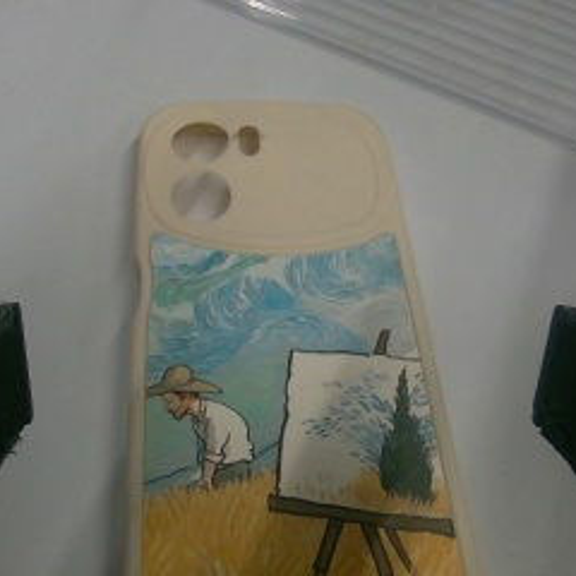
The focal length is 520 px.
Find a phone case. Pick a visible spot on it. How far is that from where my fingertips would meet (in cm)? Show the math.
Where the fingertips would meet: pixel (279, 322), depth ≈ 11.4 cm
Phone case: pixel (279, 361), depth ≈ 13.8 cm
Ahead = object depth - fingertip depth = 13.8 - 11.4 = 2.4 cm
Right of the fingertips ≈ 0.2 cm
Down from the fingertips ≈ 1.2 cm
Straight-line distance = sqrt(ahead^2 + right^2 + down^2) = sqrt(2.4^2 + 0.2^2 + 1.2^2) = 2.7 cm
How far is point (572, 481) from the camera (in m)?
0.14
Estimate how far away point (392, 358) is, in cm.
14.1
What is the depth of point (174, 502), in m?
0.12
